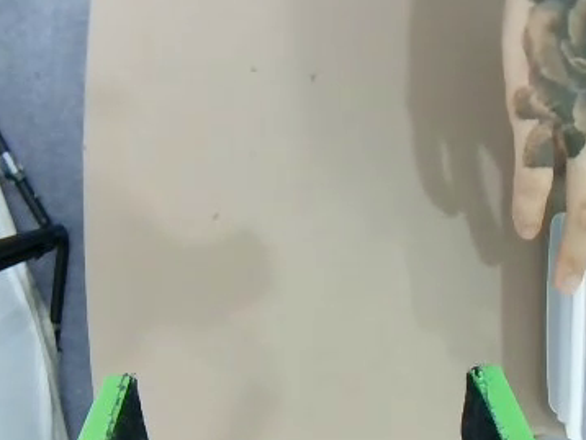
- Which is nearer to the camera, would you say: the point at (416, 236) or the point at (76, 326)?
Options: the point at (76, 326) | the point at (416, 236)
- the point at (416, 236)
- farther from camera: the point at (99, 283) than the point at (74, 205)?
Options: Yes | No
- No
- So how far away from us is the point at (449, 329) in this picture?
Options: 11.2 centimetres | 6.3 centimetres | 19.8 centimetres | 35.1 centimetres
- 35.1 centimetres
- i need the depth for the point at (279, 210)
Options: 33.6 centimetres | 92.2 centimetres | 55.7 centimetres
- 33.6 centimetres
- How far from the point at (416, 236) is the point at (279, 210)?
Options: 3.8 centimetres | 8.3 centimetres
- 8.3 centimetres
- distance the point at (400, 388) and the point at (74, 205)
Options: 224.1 centimetres | 102.7 centimetres
- 102.7 centimetres
